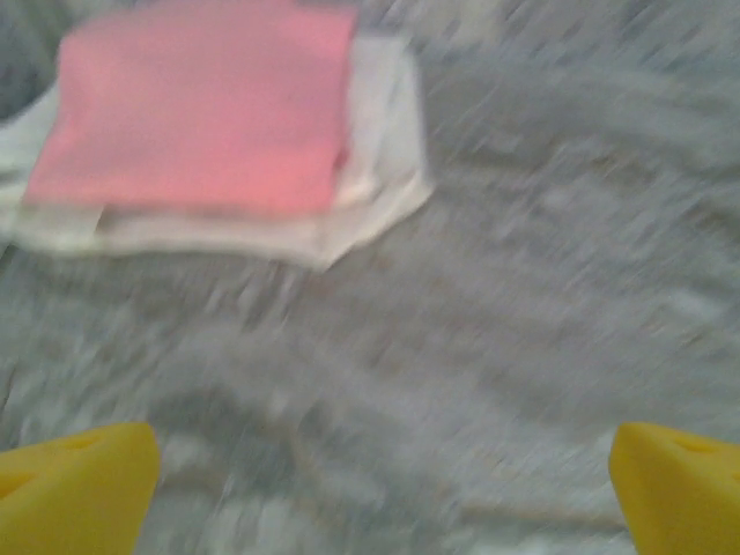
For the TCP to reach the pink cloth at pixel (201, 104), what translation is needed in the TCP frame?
11.9 cm left, 4.7 cm up and 24.9 cm forward
